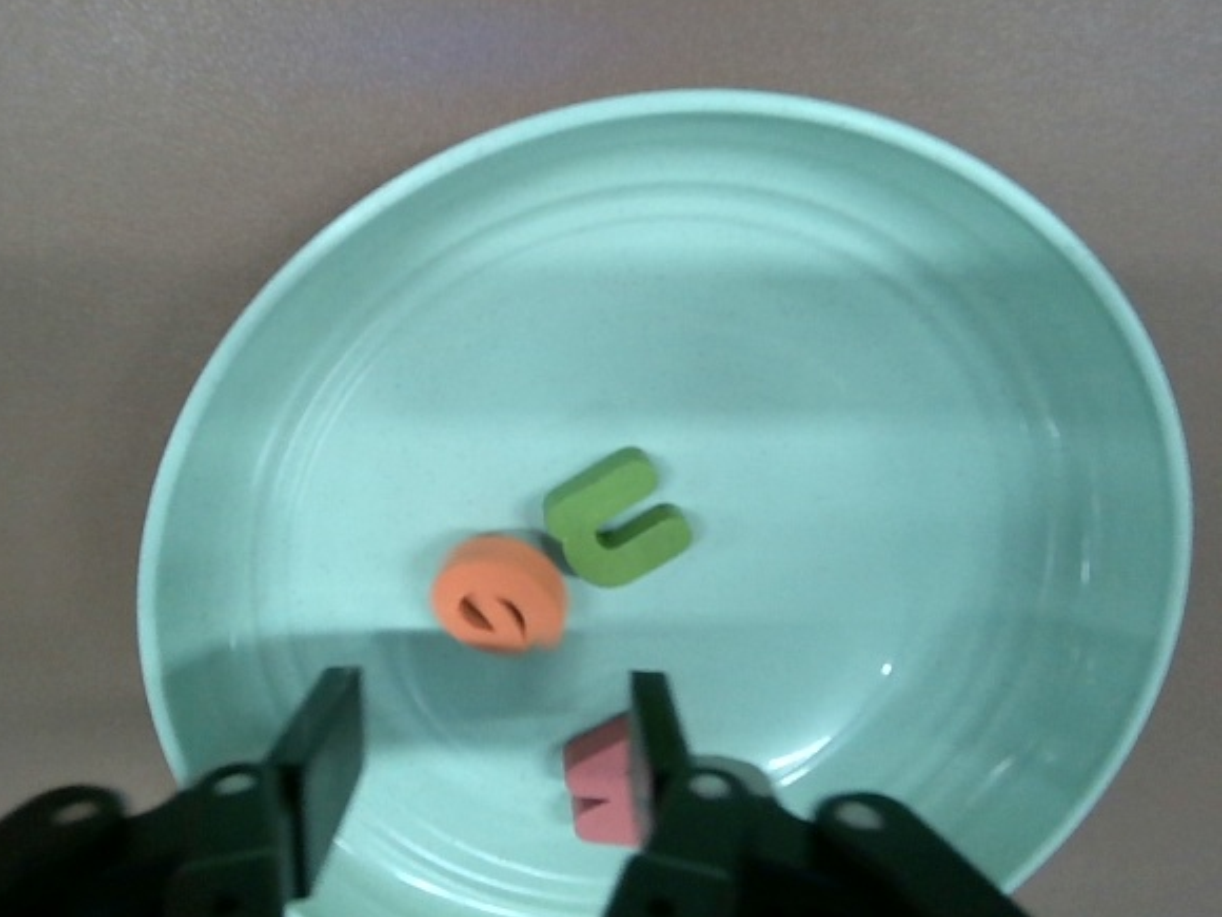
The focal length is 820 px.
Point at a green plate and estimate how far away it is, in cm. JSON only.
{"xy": [892, 393], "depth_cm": 16.5}
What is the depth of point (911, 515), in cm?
17.4
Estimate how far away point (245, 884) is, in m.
0.089
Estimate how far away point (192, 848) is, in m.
0.102
